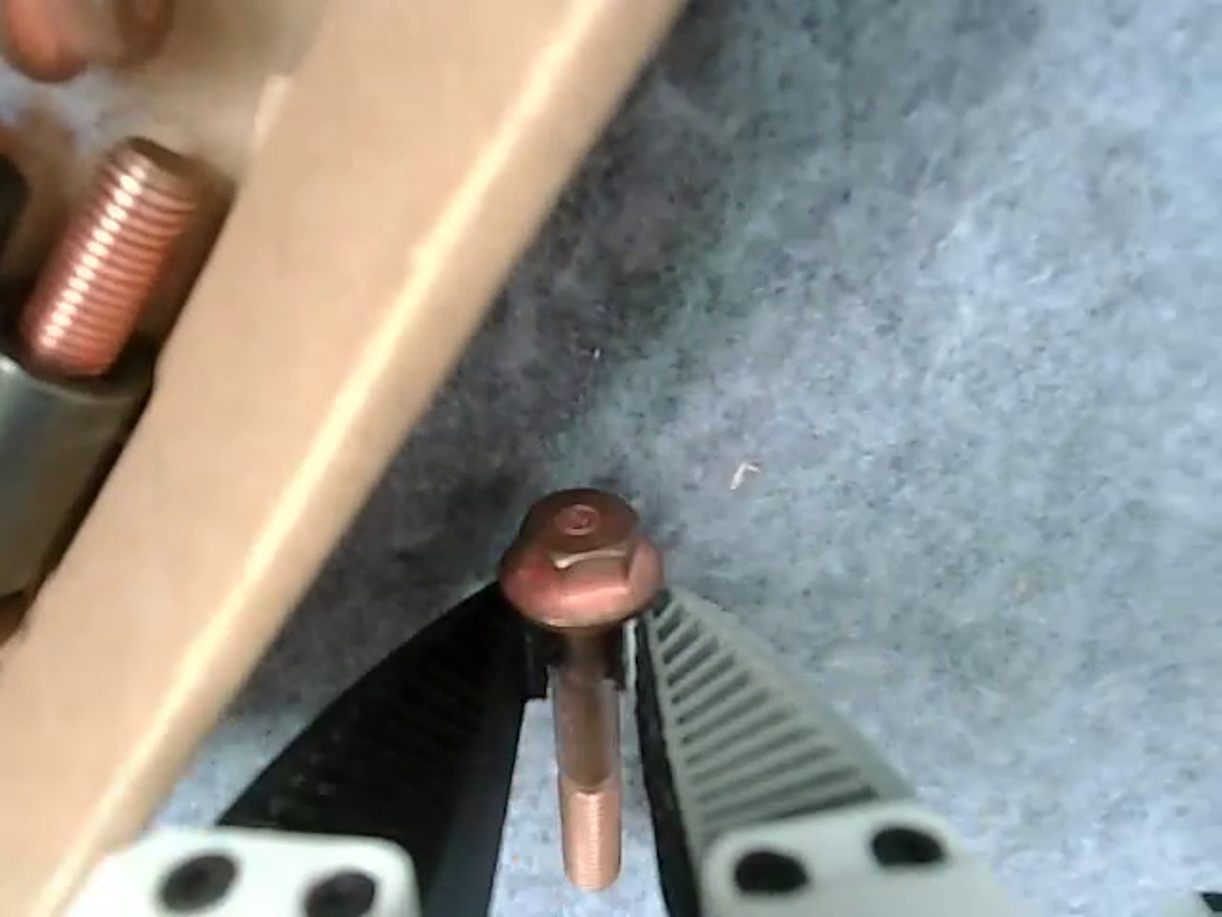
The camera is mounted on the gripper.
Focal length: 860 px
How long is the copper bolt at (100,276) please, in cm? Somewhere around 2.6 centimeters.
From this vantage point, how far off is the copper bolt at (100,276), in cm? Somewhere near 8.8 centimeters.
